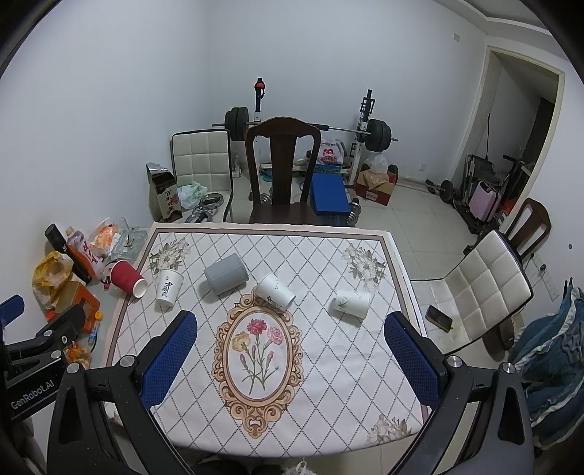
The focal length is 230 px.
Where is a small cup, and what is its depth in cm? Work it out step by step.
Position in the image: (270, 289)
Edge pixels: (261, 280), (288, 307)
Apparent size = √((288 − 261)² + (307 − 280)²) = 38 px
Real size ≈ 9.3 cm
Distance = focal length × real size ÷ apparent size = 230 × 9.3 ÷ 38 = 56.3 cm
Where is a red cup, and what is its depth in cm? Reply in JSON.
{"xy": [124, 276], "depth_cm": 51.9}
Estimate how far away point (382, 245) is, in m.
0.76
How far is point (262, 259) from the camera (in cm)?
68.7
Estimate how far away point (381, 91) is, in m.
1.74
